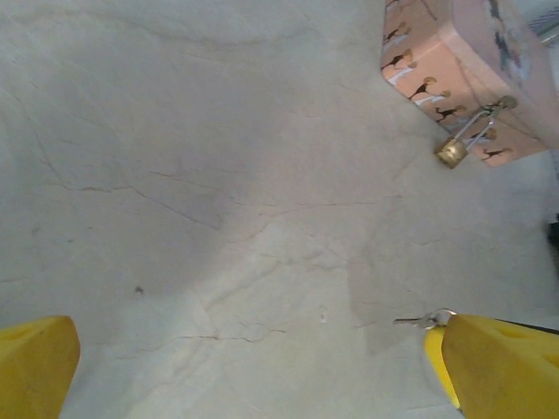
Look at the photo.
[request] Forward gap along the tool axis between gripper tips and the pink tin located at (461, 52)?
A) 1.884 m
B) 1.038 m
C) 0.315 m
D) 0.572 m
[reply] C
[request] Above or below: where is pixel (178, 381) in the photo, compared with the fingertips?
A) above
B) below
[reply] B
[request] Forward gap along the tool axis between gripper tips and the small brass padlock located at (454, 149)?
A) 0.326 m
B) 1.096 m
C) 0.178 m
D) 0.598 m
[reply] A
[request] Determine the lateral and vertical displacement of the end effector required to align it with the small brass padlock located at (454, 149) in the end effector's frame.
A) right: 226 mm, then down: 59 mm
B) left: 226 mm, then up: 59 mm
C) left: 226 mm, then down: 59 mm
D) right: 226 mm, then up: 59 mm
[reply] A
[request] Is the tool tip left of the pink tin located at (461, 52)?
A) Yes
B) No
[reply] A
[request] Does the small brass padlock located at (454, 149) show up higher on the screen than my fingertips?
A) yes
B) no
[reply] A
